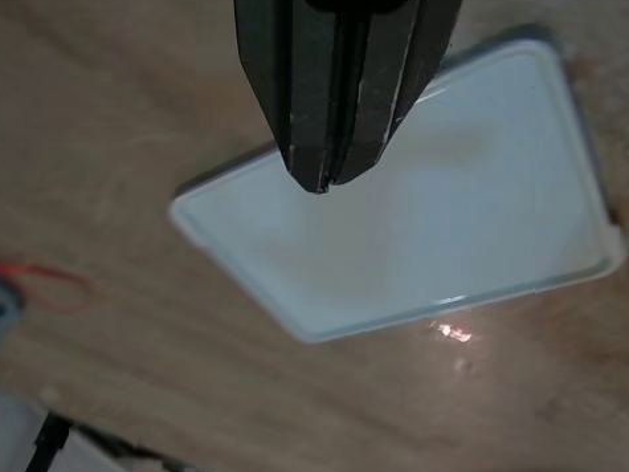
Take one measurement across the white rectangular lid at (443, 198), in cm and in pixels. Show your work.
Actual span ≈ 19.6 cm
Endpoints: (232, 274), (586, 147)
Span in pixels = √((586 − 232)² + (274 − 147)²) = 376 px
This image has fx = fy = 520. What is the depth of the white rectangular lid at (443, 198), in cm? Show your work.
Distance from the camera = focal length × actual span ÷ span in pixels = 520 × 19.6 ÷ 376 = 27.1 cm
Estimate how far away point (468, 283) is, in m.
0.292
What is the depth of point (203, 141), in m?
0.249
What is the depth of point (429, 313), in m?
0.317
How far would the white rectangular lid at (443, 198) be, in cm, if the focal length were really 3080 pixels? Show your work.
Distance from the camera = focal length × actual span ÷ span in pixels = 3080 × 19.6 ÷ 376 = 160.6 cm
